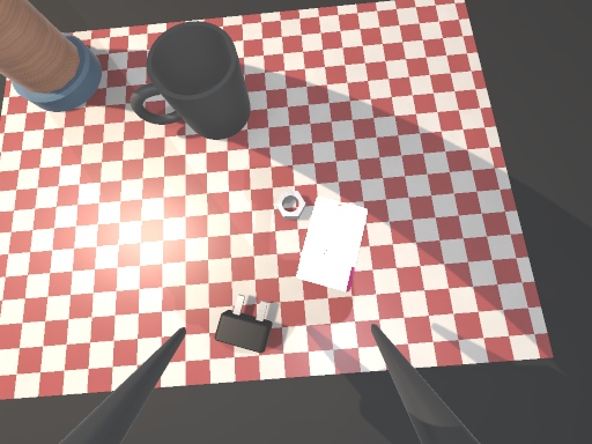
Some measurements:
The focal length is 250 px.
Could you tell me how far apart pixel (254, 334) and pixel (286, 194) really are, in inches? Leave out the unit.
5.1

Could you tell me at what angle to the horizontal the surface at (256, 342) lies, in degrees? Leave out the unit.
2

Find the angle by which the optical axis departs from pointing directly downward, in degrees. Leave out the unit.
11

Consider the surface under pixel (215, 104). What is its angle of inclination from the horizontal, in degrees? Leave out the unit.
89

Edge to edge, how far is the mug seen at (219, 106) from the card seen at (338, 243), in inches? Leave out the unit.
4.5

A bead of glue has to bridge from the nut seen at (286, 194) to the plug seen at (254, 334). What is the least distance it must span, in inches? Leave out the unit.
3.2

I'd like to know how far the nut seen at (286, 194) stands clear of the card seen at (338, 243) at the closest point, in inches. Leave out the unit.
0.3

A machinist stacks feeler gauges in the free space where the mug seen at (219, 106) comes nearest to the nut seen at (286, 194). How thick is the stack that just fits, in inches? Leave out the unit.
3.4

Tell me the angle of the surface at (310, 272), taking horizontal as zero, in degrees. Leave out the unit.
0

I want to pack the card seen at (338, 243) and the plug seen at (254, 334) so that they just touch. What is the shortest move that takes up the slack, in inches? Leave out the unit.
1.4

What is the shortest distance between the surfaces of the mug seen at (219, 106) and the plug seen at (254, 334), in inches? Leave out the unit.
6.5

